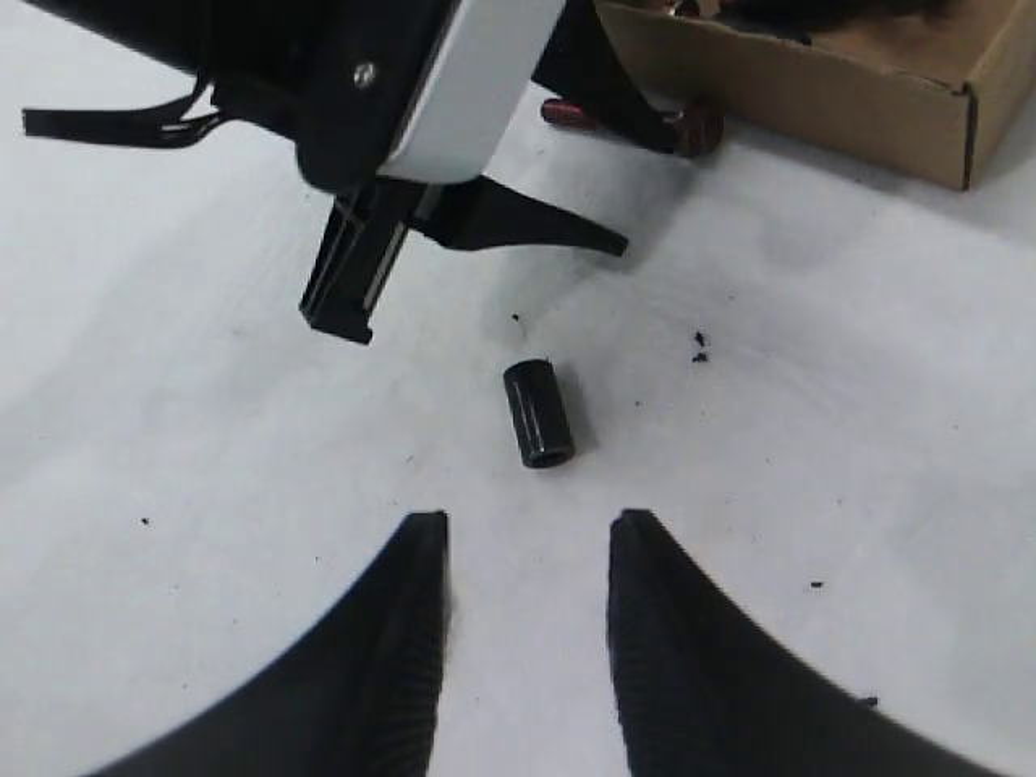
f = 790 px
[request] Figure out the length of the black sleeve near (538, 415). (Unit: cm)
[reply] 3.8
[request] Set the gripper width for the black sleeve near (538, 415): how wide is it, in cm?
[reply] 1.8
